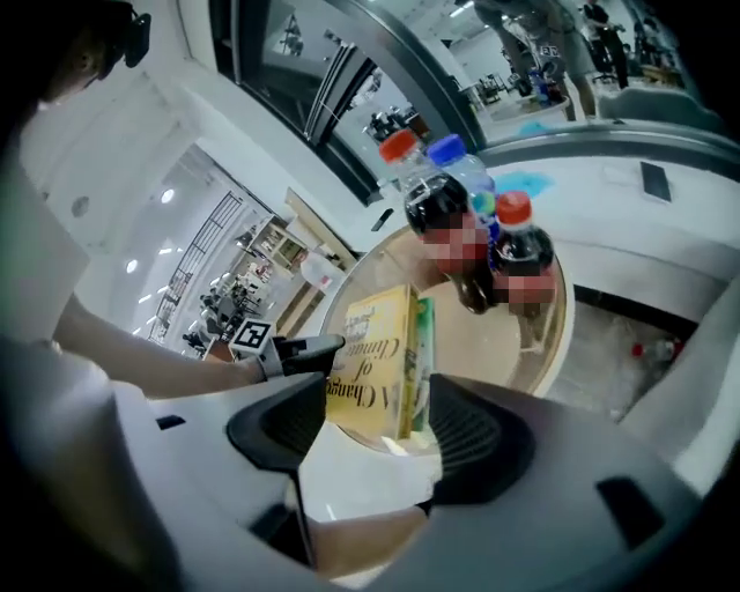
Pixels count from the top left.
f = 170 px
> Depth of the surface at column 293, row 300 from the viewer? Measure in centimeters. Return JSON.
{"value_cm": 200.9}
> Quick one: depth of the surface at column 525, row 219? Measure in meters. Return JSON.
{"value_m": 0.097}
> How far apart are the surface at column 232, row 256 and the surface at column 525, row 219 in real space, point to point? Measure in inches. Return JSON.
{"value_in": 319.0}
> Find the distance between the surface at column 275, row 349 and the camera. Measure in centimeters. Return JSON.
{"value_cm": 23.8}
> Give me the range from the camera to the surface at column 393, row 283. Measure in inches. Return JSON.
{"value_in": 25.8}
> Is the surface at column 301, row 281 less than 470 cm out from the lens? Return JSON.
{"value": true}
